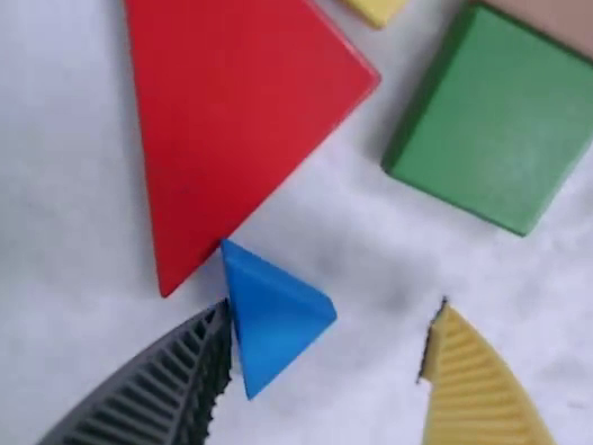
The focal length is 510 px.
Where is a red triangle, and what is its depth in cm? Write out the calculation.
Position in the image: (222, 96)
Edge pixels: (141, 128), (362, 100)
Size in the image = sqrt((362 - 141)^2 + (128 - 100)^2) = 223 px
Real size ≈ 4.5 cm
Distance = focal length * real size / size in the image = 510 * 4.5 / 223 = 10.3 cm
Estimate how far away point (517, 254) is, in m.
0.123
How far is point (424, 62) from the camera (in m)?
0.108
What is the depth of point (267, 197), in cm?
11.0
